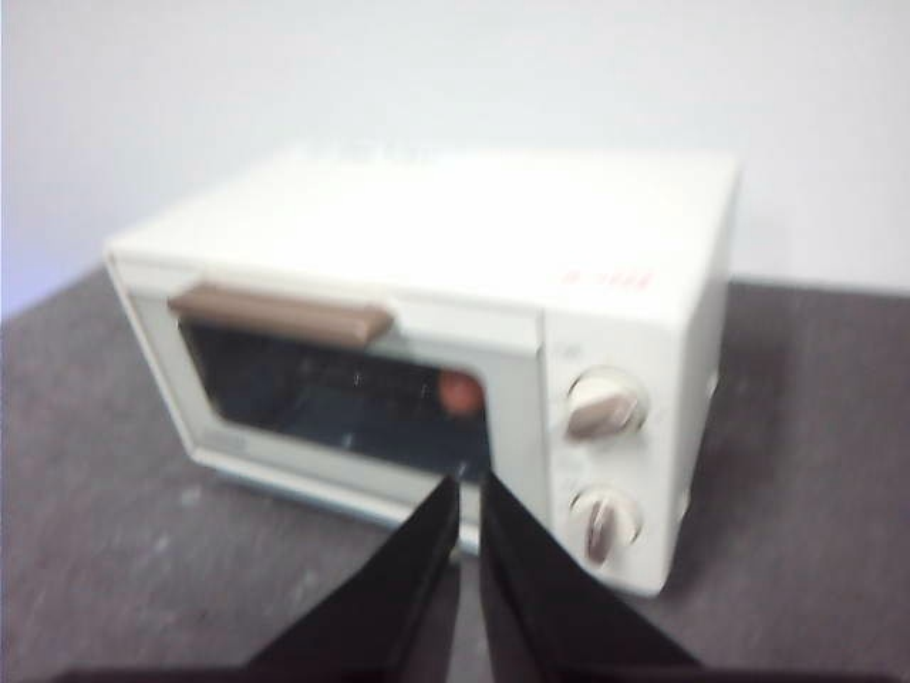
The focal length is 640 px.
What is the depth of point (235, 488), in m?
0.505
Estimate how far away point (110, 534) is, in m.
0.477
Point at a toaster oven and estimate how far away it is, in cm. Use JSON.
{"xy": [364, 326], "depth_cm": 31.7}
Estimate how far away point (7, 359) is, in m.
0.719
